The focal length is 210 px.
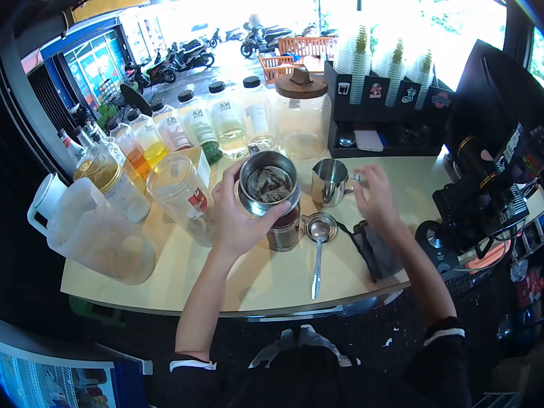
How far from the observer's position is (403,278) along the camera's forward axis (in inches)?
14.18

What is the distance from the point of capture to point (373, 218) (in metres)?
0.327

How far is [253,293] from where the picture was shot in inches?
15.19

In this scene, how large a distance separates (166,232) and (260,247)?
0.248 meters

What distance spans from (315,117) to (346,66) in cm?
22.0

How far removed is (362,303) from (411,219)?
0.707 m

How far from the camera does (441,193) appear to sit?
0.445 meters

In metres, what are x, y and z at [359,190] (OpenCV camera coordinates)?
(0.157, -0.025, 0.351)

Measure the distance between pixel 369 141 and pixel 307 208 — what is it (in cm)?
27.8

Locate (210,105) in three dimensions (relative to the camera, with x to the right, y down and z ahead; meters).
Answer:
(-0.162, -0.262, 0.496)

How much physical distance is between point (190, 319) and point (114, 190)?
359 millimetres

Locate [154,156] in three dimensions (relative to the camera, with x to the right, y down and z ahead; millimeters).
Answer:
(-359, -147, 556)

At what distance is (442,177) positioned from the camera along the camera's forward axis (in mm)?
485

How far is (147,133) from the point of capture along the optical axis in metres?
0.529

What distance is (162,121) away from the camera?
0.501m

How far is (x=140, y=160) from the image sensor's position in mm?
556

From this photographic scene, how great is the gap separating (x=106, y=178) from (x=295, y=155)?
0.514 metres

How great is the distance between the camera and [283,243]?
15.59 inches
